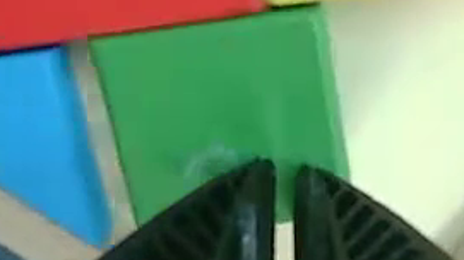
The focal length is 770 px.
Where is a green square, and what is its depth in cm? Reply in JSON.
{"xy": [206, 98], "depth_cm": 11.5}
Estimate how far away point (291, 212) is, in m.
0.119
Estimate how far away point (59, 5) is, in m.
0.113
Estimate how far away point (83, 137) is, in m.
0.124
